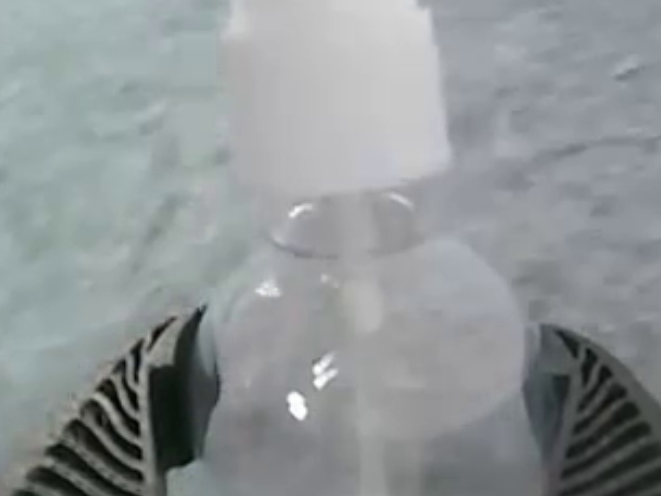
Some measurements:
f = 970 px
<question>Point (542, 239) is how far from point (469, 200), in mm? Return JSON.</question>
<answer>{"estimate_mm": 25}</answer>
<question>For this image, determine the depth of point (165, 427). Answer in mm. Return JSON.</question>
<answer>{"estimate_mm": 112}</answer>
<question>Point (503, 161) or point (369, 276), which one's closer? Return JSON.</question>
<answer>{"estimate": "point (369, 276)"}</answer>
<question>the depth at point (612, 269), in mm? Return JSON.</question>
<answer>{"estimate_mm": 269}</answer>
